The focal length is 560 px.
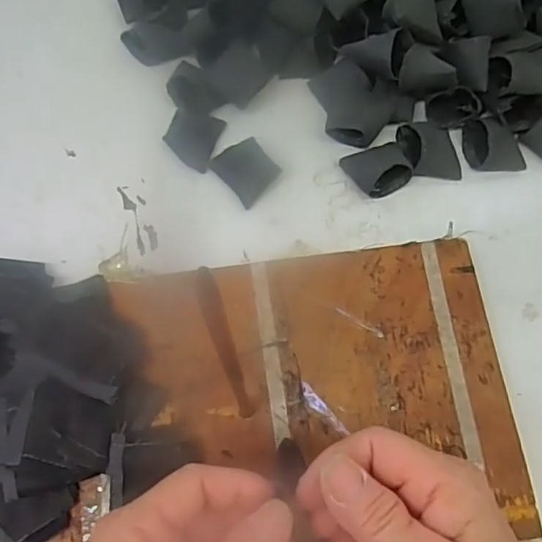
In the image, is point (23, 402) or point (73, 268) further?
point (73, 268)

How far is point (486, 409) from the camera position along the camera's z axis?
324 mm

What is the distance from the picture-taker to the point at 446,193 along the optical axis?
380 millimetres

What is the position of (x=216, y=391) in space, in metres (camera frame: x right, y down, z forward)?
(-0.032, 0.071, 0.324)

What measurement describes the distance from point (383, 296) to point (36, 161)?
9.91 inches

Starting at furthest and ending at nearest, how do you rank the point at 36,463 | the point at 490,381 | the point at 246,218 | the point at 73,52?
the point at 73,52
the point at 246,218
the point at 490,381
the point at 36,463

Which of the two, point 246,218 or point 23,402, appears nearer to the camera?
point 23,402

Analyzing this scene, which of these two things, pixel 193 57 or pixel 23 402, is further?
pixel 193 57

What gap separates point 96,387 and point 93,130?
0.19 m

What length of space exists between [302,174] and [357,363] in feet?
0.44

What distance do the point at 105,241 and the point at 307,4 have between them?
208 mm

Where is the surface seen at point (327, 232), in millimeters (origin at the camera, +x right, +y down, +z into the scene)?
(37, -26, 369)

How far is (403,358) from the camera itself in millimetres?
332

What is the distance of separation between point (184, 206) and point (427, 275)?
0.17 meters

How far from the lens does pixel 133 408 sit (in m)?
0.31

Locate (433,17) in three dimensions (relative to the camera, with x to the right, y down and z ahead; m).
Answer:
(0.108, -0.168, 0.370)

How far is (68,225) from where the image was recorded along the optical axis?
36.6 centimetres

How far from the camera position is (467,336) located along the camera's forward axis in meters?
0.34

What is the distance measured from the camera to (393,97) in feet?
1.24

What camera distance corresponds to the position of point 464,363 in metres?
0.33

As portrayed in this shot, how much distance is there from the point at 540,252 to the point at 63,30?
0.38m

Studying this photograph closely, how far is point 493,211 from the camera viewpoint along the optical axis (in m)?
0.38

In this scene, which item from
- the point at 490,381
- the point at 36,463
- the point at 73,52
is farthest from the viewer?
the point at 73,52
